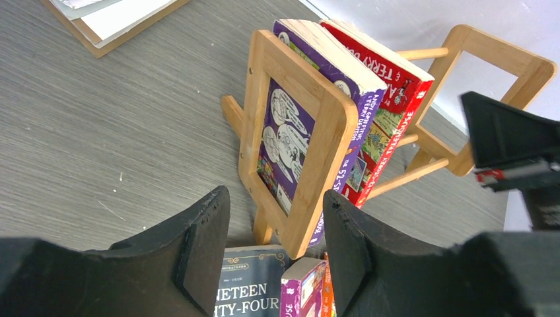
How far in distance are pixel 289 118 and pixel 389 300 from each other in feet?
0.72

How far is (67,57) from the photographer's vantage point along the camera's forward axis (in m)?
0.32

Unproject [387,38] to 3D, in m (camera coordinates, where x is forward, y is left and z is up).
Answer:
(0.519, -0.197, 0.223)

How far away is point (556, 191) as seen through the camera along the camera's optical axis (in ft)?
0.72

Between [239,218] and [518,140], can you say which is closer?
[518,140]

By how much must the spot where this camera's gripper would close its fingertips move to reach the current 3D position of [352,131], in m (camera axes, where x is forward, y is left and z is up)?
(0.052, -0.054, 0.038)

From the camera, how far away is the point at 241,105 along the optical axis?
1.355ft

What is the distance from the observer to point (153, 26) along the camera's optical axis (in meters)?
0.36

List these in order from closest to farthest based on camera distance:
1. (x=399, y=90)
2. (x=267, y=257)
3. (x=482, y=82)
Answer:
(x=399, y=90), (x=267, y=257), (x=482, y=82)

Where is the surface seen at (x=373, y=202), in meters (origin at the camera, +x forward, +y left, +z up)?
(0.524, -0.172, -0.077)

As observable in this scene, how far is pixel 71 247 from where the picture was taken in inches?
12.14

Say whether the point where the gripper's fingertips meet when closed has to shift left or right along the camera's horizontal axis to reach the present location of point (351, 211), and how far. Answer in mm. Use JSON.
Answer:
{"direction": "right", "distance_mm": 29}

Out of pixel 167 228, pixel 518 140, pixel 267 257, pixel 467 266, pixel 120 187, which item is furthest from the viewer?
pixel 267 257

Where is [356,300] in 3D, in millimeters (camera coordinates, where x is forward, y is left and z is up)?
(81, -22, -40)

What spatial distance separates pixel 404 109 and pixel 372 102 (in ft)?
0.15

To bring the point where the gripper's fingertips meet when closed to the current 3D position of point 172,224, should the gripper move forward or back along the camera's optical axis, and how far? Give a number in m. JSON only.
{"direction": "back", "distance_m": 0.055}

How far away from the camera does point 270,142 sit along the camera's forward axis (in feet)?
1.06

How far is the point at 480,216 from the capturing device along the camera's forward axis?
0.69m

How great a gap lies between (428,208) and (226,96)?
481mm

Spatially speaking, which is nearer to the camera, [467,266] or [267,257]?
[467,266]

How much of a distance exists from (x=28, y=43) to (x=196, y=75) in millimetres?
177

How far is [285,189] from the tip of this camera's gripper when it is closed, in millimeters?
170

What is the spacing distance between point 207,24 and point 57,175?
0.27m

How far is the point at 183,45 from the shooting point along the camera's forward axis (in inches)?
14.94

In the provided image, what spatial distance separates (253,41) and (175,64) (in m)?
0.15

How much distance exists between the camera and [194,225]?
0.303 ft
